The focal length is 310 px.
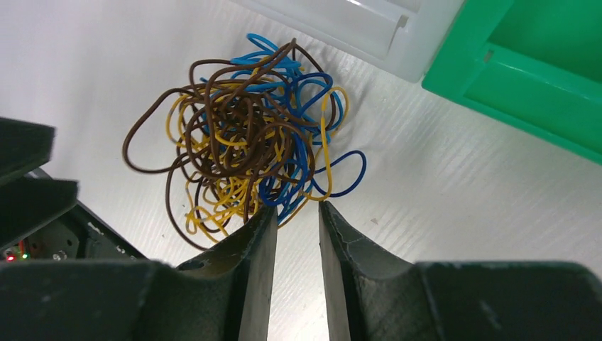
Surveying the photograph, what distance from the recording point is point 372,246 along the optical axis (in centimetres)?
9.0

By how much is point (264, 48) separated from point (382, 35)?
0.077 meters

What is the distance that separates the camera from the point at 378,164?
0.552 ft

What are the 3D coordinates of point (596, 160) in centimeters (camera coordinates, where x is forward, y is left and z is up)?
(10.7, -10.4, 0.4)

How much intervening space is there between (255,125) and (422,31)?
0.277 ft

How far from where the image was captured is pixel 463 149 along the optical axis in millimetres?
151

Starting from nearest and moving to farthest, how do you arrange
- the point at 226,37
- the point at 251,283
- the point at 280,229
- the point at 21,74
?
the point at 251,283 → the point at 226,37 → the point at 280,229 → the point at 21,74

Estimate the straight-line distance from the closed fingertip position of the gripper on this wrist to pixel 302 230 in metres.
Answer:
0.052

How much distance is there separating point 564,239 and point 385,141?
0.318 feet

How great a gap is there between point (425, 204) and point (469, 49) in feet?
0.293

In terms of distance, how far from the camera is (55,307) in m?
0.031

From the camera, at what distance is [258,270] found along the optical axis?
8.5 cm

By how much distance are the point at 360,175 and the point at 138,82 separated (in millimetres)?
163

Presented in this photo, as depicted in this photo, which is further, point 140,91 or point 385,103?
point 140,91

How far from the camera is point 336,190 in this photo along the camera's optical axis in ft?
0.593

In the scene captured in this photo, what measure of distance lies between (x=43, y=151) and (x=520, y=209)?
20.5 centimetres

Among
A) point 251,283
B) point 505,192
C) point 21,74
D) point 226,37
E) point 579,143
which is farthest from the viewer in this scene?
point 21,74

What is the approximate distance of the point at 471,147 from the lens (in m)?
0.150

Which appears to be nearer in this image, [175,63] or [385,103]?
[385,103]

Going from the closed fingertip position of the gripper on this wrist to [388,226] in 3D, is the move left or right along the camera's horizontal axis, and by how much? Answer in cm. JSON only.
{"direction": "right", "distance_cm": 5.3}

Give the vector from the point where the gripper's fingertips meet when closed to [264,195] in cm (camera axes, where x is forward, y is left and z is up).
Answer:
(1.4, 1.7, 0.4)

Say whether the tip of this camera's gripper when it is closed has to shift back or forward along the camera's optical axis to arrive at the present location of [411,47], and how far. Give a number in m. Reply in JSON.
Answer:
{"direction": "back", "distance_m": 0.040}

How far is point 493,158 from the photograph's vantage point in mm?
148

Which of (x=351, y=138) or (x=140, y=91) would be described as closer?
(x=351, y=138)

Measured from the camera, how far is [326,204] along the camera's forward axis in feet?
0.442

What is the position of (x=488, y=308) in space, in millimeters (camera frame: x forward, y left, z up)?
(31, -19, -14)

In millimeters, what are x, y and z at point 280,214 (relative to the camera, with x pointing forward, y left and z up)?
(175, 11, -24)
